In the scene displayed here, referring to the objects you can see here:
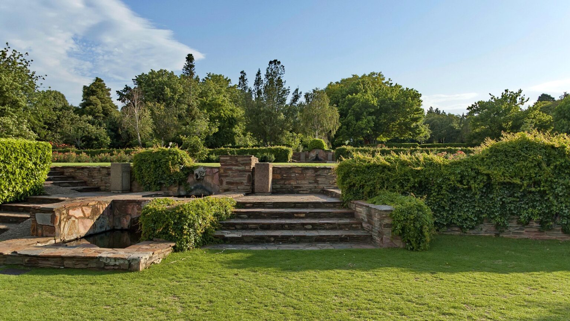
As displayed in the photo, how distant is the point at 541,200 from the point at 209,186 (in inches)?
322

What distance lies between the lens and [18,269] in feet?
14.5

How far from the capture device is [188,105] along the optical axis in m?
34.8

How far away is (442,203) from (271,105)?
27.5 metres

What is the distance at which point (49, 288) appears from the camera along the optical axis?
3684 millimetres

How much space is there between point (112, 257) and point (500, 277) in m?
5.16

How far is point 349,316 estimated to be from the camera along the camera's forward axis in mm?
3008

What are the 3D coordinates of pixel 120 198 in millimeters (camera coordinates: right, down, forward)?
(-4044, 944, 7840)

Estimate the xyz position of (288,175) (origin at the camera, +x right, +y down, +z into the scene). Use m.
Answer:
(0.12, 0.48, 9.91)

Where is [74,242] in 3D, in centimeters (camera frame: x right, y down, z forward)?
(-423, 164, 641)

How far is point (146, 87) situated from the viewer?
34781 mm

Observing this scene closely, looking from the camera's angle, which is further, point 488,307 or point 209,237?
point 209,237

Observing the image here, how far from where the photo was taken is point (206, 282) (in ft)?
12.8

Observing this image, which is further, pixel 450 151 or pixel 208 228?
pixel 450 151

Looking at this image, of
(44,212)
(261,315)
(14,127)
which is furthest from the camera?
(14,127)

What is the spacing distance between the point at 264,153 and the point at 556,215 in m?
12.7

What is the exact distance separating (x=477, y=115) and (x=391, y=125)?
9.26 meters

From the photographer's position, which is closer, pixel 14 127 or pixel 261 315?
pixel 261 315

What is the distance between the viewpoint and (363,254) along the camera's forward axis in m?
5.16

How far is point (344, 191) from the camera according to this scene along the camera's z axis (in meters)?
7.45

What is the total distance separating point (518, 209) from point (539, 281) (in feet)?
10.3

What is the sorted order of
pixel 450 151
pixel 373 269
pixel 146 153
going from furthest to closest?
pixel 450 151 → pixel 146 153 → pixel 373 269

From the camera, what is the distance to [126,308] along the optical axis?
3.18m
